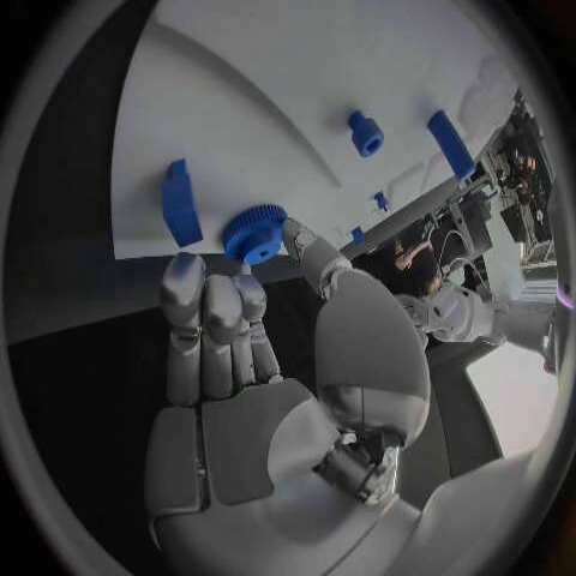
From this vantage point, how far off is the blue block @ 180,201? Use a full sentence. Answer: The camera is separated from the blue block @ 180,201 by 4.8cm.
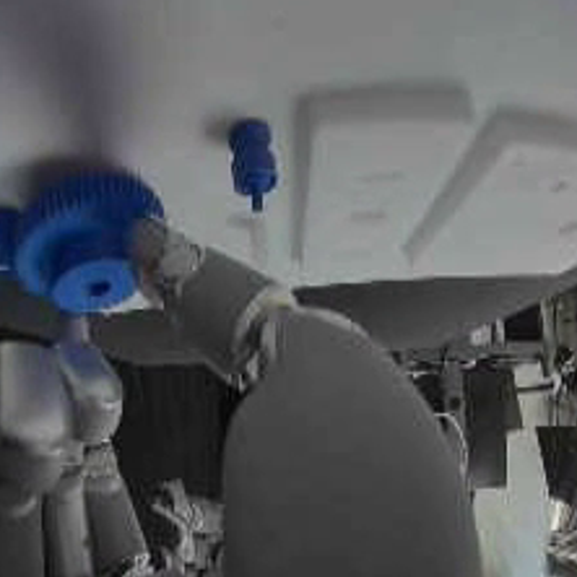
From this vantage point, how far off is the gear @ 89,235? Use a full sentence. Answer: The camera is separated from the gear @ 89,235 by 11.1cm.
